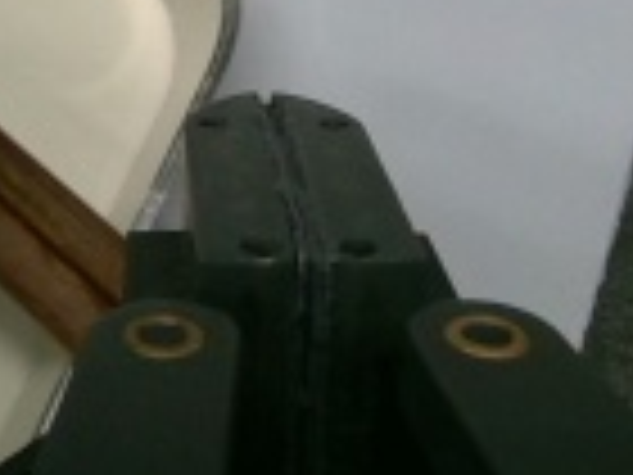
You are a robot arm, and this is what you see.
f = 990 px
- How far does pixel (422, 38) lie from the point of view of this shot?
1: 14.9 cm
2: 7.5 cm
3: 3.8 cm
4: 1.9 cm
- 1
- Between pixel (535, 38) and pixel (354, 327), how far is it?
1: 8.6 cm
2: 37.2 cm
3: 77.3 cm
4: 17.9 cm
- 1
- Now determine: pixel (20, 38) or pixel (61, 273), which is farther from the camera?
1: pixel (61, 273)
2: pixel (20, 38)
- 2
